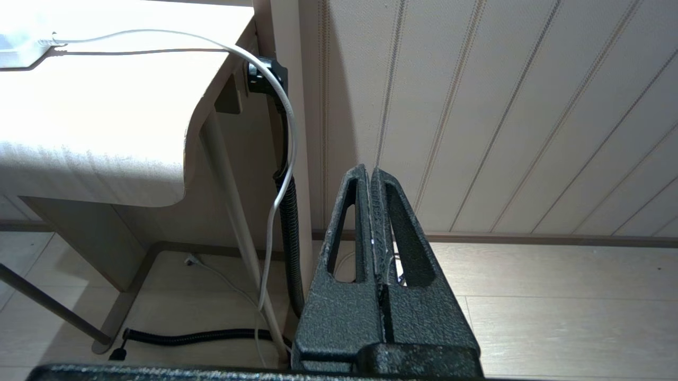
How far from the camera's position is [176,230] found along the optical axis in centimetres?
92.1

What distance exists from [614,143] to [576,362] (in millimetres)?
564

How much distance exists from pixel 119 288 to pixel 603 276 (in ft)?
4.440

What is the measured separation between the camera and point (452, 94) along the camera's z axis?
0.699 metres

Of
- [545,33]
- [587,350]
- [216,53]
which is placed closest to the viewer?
[216,53]

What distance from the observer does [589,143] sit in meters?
0.799

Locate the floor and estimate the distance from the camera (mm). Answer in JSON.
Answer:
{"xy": [556, 328], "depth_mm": 921}

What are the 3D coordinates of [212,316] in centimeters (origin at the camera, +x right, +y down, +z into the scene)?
(-31.0, 30.3, 81.9)

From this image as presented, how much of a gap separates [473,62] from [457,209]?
484 mm

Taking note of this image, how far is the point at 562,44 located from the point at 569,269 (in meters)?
0.719

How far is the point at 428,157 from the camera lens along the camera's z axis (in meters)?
0.845

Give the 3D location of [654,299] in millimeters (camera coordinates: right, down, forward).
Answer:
(924, 321, 994)

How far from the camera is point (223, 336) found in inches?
31.33

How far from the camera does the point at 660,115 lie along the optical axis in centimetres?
73.4

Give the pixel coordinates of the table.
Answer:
(105, 153)

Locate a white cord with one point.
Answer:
(290,116)

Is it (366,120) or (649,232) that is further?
(649,232)

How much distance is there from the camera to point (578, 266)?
103.8 centimetres

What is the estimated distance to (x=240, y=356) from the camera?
0.781 meters

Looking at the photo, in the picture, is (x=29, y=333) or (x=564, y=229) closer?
(x=29, y=333)
